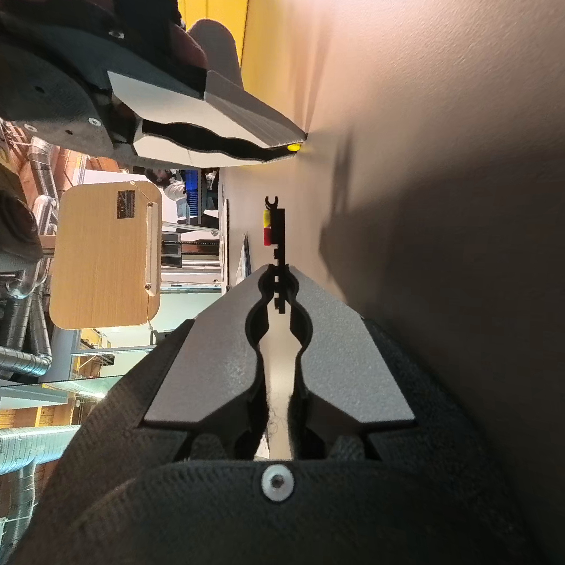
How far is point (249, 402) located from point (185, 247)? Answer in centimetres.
290.5 centimetres.
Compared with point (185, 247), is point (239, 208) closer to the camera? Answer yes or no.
Yes.
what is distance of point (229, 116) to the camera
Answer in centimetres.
14.7 centimetres.
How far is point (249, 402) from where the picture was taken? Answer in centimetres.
6.8 centimetres.
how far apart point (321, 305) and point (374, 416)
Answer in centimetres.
4.6 centimetres.
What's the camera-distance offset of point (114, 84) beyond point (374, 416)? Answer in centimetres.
6.8 centimetres.
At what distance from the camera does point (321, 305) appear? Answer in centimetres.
10.3 centimetres.
